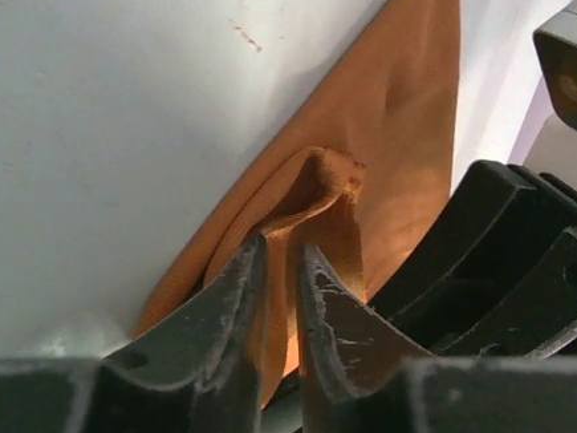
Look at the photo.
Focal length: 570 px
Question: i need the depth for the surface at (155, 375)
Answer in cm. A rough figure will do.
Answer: 7 cm

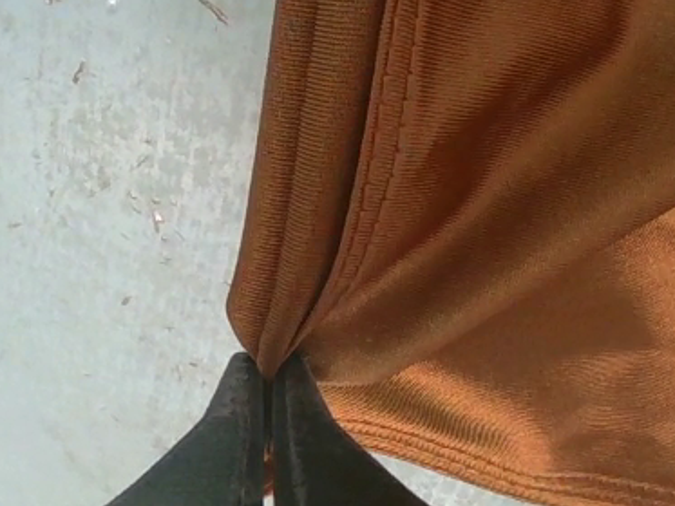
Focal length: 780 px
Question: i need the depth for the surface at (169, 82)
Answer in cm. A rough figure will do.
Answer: 17 cm

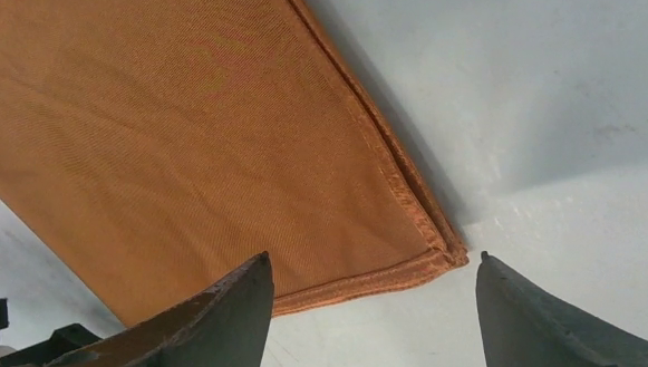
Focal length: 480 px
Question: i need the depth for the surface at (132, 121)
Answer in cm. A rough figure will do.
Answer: 23 cm

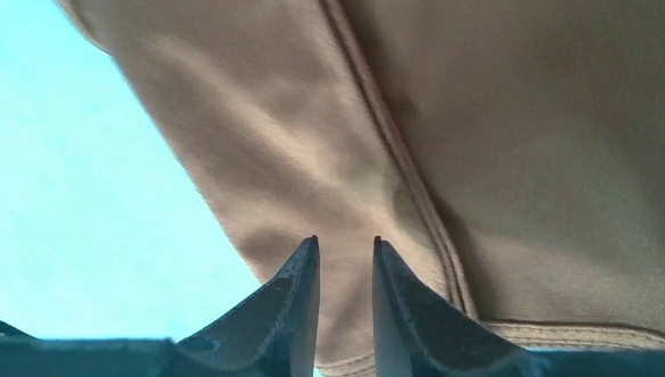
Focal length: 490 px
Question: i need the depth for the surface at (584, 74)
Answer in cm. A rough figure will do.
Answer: 12 cm

